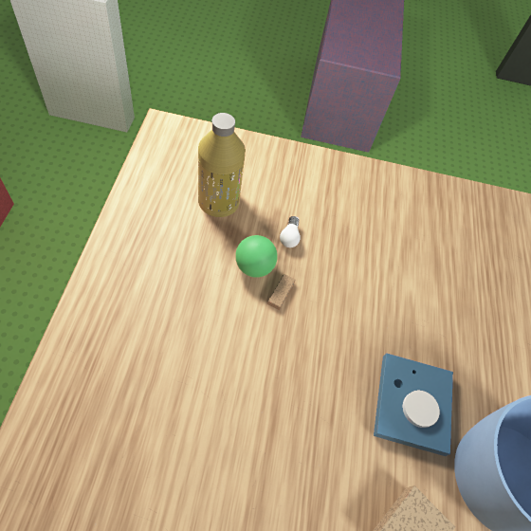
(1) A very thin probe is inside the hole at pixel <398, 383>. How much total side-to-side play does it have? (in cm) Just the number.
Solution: 1.2
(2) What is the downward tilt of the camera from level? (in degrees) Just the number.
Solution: 58
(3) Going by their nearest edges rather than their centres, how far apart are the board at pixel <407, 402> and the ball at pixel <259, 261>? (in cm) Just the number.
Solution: 19.3
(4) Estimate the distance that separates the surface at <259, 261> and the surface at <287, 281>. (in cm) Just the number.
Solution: 6.1
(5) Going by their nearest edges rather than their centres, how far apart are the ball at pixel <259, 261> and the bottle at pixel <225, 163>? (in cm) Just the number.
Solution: 7.0
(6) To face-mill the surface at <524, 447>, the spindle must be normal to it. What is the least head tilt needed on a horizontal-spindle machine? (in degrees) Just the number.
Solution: 90
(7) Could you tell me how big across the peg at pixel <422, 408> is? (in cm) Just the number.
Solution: 4.5
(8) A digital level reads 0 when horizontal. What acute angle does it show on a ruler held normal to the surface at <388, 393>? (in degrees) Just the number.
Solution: 90
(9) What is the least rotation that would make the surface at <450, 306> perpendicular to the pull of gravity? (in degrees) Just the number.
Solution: 0
